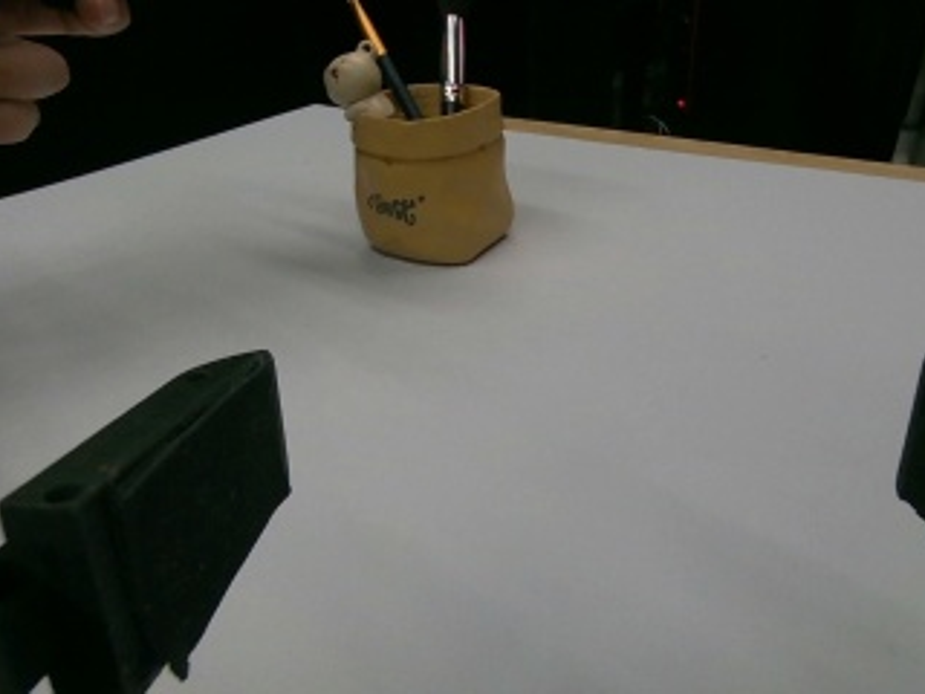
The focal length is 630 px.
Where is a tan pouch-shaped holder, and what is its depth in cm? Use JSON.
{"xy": [435, 203], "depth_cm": 31.0}
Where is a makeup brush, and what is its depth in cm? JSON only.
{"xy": [397, 82], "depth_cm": 31.5}
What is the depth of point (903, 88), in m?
1.453
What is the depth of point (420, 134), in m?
0.292
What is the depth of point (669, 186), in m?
0.402
